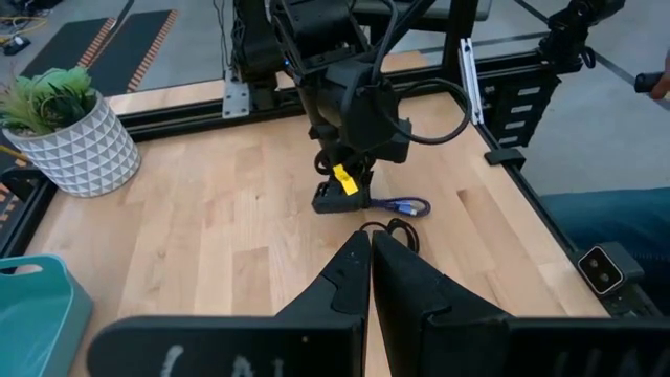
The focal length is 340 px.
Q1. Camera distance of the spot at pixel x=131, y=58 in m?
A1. 2.672 m

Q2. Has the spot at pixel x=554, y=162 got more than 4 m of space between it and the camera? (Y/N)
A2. N

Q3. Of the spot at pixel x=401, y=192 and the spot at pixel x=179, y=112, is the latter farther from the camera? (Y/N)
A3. Y

